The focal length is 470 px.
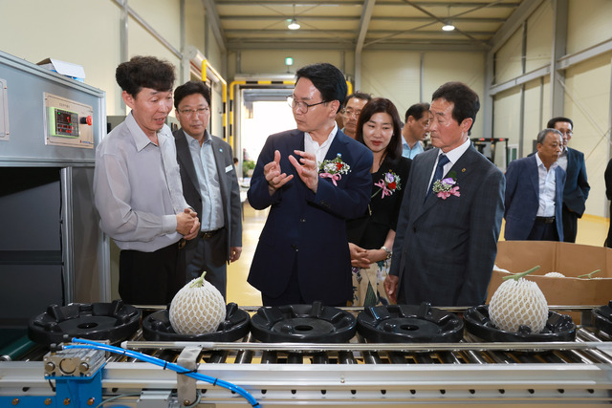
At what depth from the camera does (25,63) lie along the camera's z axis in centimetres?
150

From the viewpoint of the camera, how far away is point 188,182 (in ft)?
8.76

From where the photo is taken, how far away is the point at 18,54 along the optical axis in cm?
332

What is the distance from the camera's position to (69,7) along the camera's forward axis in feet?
13.5

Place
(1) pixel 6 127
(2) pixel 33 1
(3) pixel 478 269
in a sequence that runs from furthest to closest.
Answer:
(2) pixel 33 1
(3) pixel 478 269
(1) pixel 6 127

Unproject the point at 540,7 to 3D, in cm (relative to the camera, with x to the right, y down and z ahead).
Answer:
(531, -445, 1055)

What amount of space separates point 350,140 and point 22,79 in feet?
3.74

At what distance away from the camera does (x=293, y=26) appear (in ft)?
37.3

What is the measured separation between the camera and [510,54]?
12164mm

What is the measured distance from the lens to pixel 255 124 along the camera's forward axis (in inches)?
591

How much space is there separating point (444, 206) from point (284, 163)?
0.65 m

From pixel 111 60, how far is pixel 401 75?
952cm

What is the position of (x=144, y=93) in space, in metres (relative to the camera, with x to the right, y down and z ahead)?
(-0.63, -0.44, 1.83)

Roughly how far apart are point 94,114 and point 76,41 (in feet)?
9.19

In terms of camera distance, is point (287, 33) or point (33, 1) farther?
point (287, 33)

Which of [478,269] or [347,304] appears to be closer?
[478,269]

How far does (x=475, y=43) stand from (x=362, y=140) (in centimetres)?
1214

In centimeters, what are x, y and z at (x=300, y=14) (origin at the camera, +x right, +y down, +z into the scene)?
(-13, -463, 1142)

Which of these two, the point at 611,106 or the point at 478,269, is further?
the point at 611,106

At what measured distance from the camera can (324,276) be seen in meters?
1.74

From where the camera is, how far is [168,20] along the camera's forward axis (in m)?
7.73

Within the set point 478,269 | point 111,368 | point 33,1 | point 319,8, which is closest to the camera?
point 111,368

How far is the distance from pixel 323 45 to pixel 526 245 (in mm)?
11537
